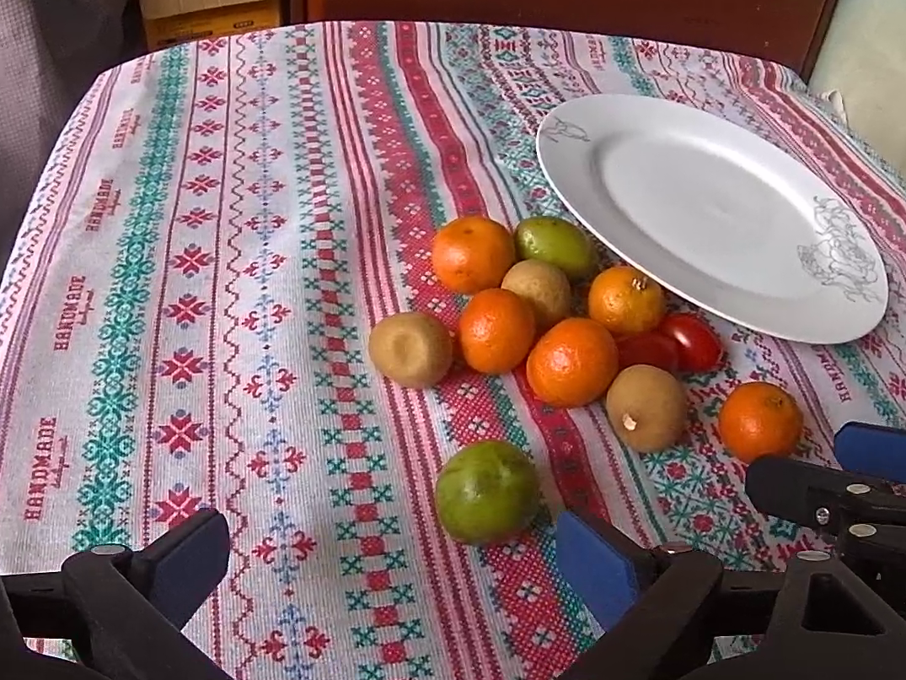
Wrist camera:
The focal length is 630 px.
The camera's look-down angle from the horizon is 48°.
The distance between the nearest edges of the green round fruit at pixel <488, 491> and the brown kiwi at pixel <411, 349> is 1.6 in.
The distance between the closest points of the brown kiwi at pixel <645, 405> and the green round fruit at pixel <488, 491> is 1.8 in.
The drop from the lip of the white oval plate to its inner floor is 0.5 in.
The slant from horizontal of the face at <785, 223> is 1°.
